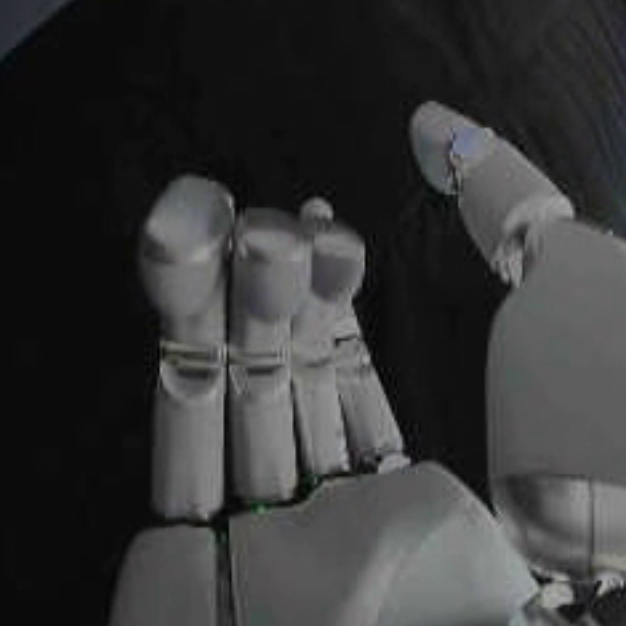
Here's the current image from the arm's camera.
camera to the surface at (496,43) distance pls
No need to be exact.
830 mm

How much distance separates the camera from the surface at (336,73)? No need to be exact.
623 mm

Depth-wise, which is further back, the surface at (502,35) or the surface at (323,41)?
the surface at (502,35)

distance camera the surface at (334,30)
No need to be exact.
620 mm

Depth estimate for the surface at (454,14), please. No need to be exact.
758 mm

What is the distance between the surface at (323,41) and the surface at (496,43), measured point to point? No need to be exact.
599 mm

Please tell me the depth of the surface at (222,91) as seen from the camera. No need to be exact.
537 mm

